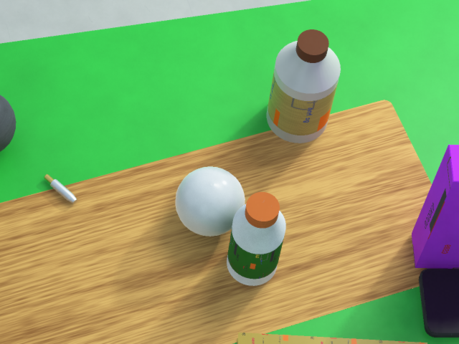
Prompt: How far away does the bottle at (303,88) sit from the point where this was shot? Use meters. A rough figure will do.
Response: Roughly 1.2 m from the viewpoint.

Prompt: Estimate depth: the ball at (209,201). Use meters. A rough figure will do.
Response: 1.2 m.

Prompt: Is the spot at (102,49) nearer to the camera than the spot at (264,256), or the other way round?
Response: the spot at (264,256)

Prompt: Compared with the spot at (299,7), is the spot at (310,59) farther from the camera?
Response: Nope.

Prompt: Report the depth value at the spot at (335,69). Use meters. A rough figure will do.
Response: Close to 1.2 m.

